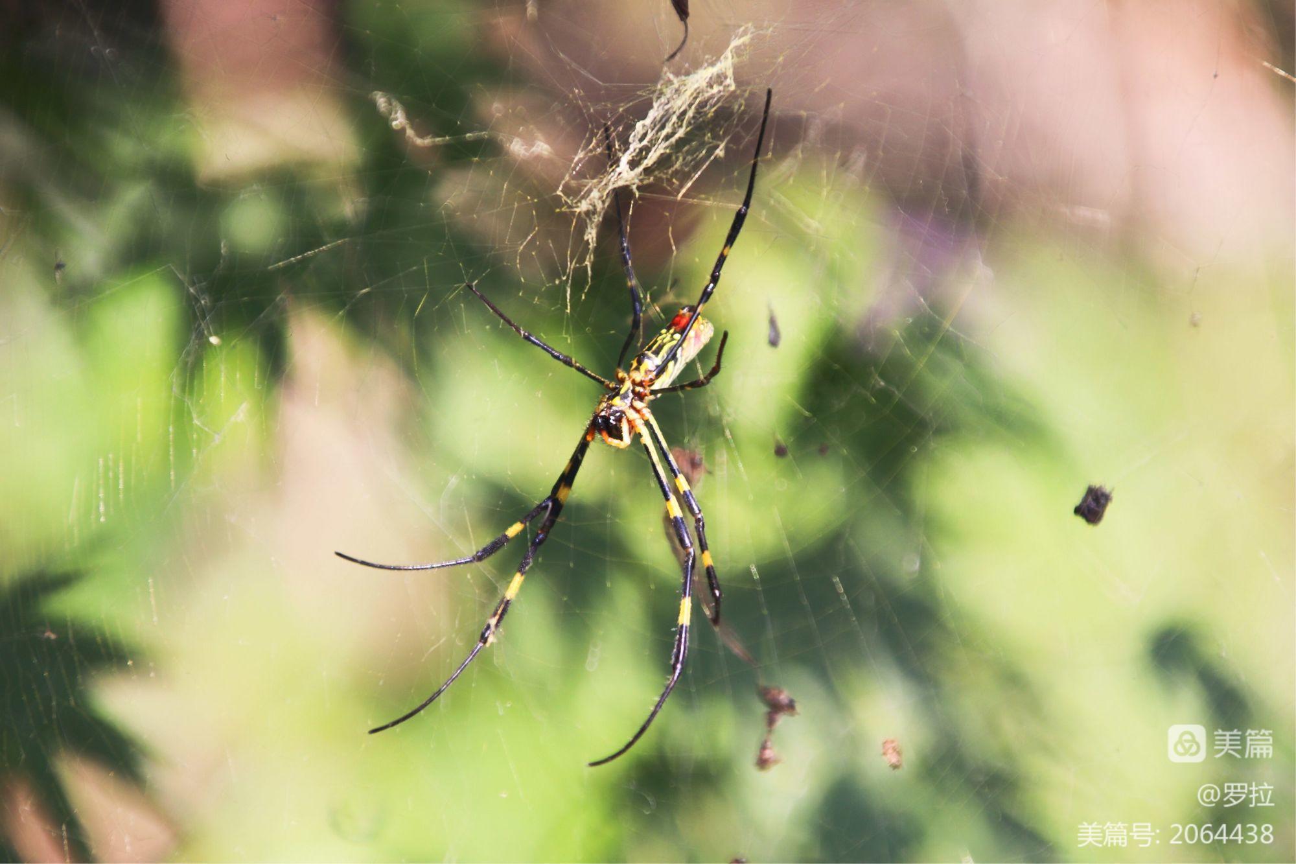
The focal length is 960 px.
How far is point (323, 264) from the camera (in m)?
0.14
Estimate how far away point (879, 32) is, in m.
0.14
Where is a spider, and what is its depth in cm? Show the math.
Location: (619, 432)
Opposite edges: (593, 764), (764, 95)
Apparent size = sqrt((764 - 593)^2 + (764 - 95)^2) = 691 px
Physical size ≈ 9.2 cm
Distance = focal length * physical size / apparent size = 960 * 9.2 / 691 = 12.8 cm
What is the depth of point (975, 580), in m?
0.14
